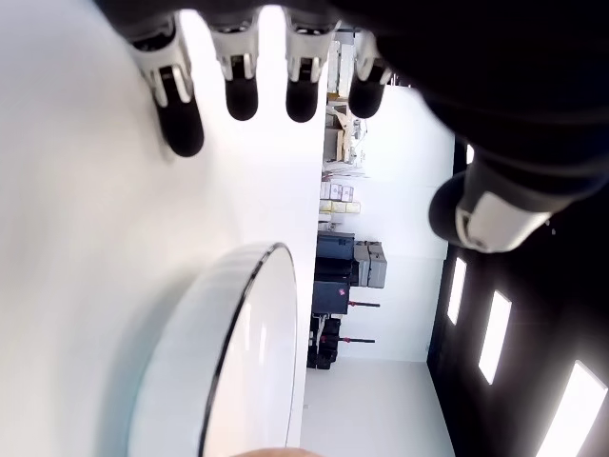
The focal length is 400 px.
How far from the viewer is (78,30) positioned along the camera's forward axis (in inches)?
2.81

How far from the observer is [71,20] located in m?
0.068

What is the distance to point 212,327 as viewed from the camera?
95mm

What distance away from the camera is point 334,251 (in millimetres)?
4907

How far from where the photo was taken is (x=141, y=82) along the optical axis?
10.4 cm

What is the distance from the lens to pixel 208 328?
96 millimetres

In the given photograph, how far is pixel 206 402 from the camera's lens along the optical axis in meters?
0.078

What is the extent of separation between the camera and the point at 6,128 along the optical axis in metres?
0.056

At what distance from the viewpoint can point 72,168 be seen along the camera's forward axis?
0.081 m
